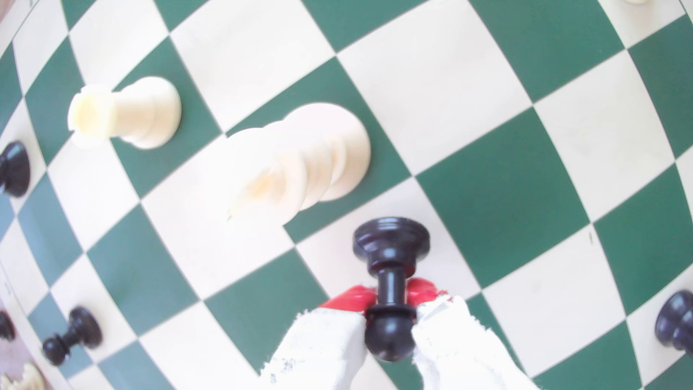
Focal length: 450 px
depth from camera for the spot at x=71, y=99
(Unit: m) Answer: About 0.119 meters.
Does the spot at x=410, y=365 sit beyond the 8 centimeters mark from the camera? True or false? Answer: True.
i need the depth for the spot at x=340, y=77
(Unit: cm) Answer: About 11.0 centimeters.
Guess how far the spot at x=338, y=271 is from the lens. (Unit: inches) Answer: About 4.7 inches.
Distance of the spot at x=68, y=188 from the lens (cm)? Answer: About 12.6 centimeters.
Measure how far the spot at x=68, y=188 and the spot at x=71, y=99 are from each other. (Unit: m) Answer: About 0.032 meters.
